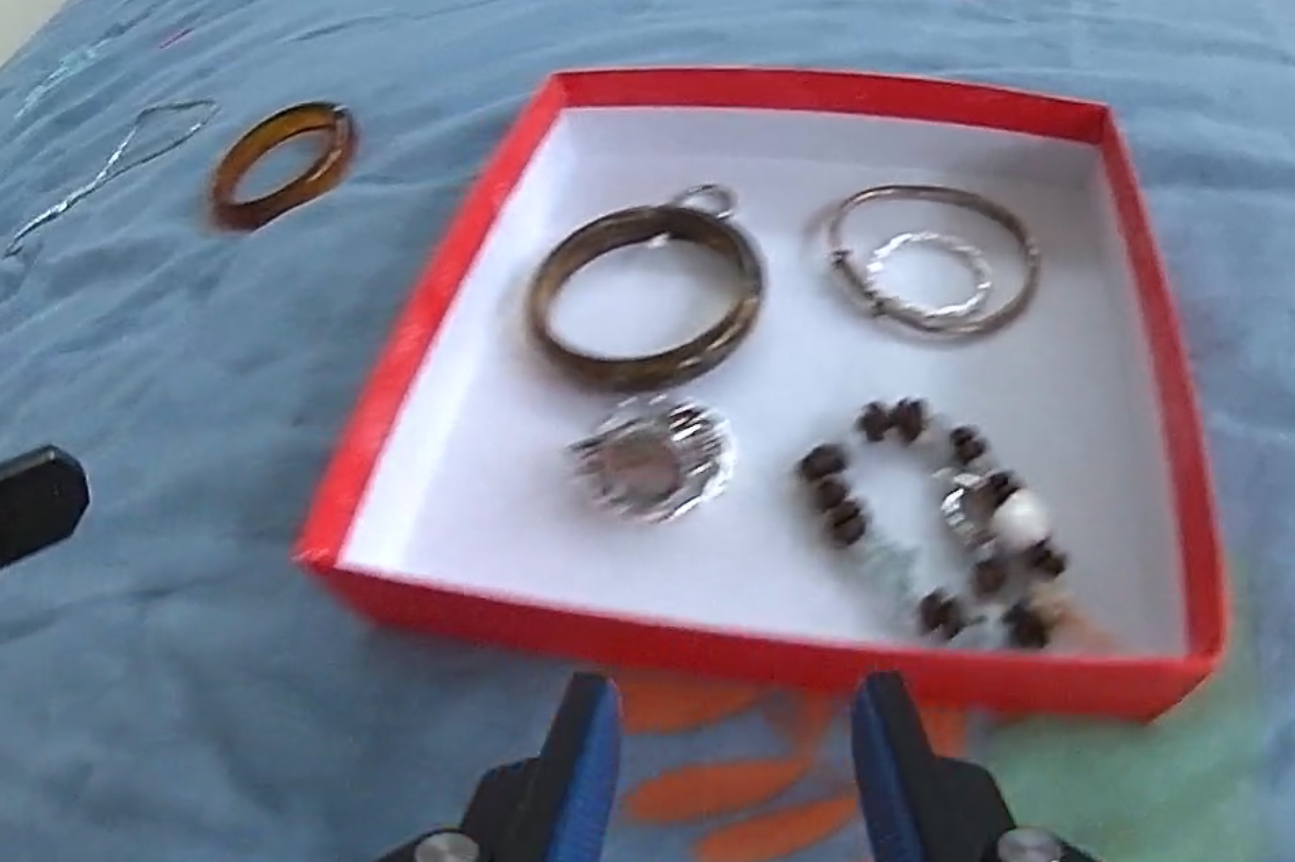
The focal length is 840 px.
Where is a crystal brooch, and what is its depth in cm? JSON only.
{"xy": [650, 462], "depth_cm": 21.9}
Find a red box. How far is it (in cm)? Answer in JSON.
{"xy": [419, 294], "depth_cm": 21.8}
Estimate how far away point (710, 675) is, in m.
0.184
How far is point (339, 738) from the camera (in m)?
0.187
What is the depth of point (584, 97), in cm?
28.5
